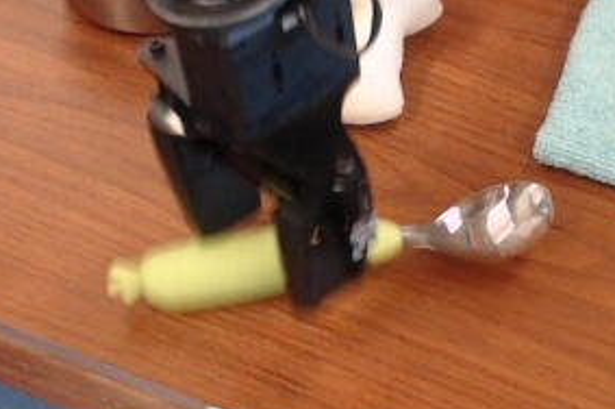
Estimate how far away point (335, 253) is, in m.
0.410
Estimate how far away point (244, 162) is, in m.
0.412
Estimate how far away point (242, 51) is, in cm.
37.3
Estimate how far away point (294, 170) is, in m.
0.399
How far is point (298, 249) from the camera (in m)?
0.390
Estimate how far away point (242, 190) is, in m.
0.452
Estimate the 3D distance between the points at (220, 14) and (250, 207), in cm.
11.4
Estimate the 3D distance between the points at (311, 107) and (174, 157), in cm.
6.1
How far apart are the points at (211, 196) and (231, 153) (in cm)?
3.3
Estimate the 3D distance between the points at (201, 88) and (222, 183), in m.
0.060
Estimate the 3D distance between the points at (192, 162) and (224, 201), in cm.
2.3
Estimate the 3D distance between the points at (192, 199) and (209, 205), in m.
0.008
